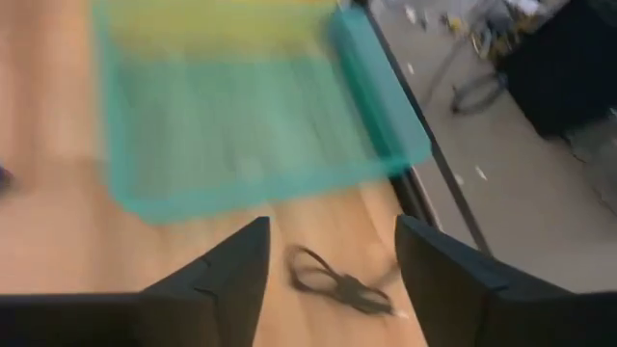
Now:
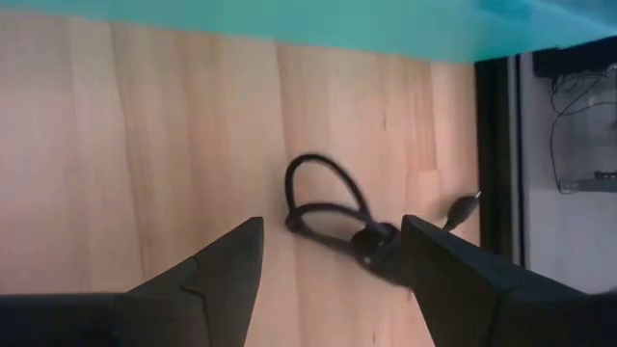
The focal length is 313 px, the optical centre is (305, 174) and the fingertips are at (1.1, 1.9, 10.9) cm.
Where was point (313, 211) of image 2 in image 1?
[303, 274]
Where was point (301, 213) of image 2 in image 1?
[298, 277]
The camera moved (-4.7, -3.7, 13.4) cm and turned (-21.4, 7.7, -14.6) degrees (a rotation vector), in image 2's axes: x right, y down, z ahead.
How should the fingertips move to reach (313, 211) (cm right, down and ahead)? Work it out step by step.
In image 1: (303, 274)
Lens distortion: small
With the camera's turn undone = (303, 274) rotated by (21.4, -7.7, 14.6) degrees = (252, 147)
Parallax in y = 147 − 211 = -64 px
Pixels from centre = 147 − 174 = -27 px
Depth = (focal length × move down − pixels from centre × move ahead) / parallax = (313 × (-3.7) − (-27) × 13.4) / (-64) = (-1158.1 − (-361.8)) / (-64) = -796.3 / (-64) = 12.4 cm
Right of the camera = (x − centre x) × depth / focal length = (313 − 305) × 12.4 / 313 = 0.3 cm
Down from the camera = (y − centre y) × depth / focal length = (211 − 174) × 12.4 / 313 = 1.5 cm
Offset = (right, down, depth) − fingertips = (0.3, 1.5, 12.4) − (1.1, 1.9, 10.9) = (-0.8, -0.4, 1.5) cm
Between the fingers? no
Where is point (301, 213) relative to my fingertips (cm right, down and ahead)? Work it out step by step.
In image 1: (298, 277)
Lens distortion: small
With the camera's turn undone = (298, 277) rotated by (21.4, -7.7, 14.6) degrees = (246, 148)
Parallax in y = 148 − 213 = -65 px
Pixels from centre = 148 − 174 = -26 px
Depth = (focal length × move down − pixels from centre × move ahead) / parallax = (313 × (-3.7) − (-26) × 13.4) / (-65) = (-1158.1 − (-348.4)) / (-65) = -809.7 / (-65) = 12.5 cm
Right of the camera = (x − centre x) × depth / focal length = (301 − 305) × 12.5 / 313 = -0.2 cm
Down from the camera = (y − centre y) × depth / focal length = (213 − 174) × 12.5 / 313 = 1.6 cm
Offset = (right, down, depth) − fingertips = (-0.2, 1.6, 12.5) − (1.1, 1.9, 10.9) = (-1.3, -0.3, 1.6) cm
Between the fingers? no
